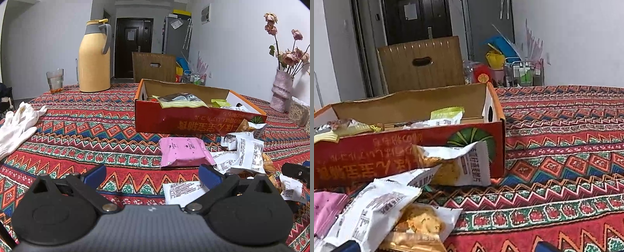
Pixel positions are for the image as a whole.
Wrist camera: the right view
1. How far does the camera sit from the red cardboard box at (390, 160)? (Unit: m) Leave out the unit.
0.294
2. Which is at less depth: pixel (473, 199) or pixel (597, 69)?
pixel (473, 199)
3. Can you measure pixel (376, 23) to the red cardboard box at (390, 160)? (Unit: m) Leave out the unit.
4.532
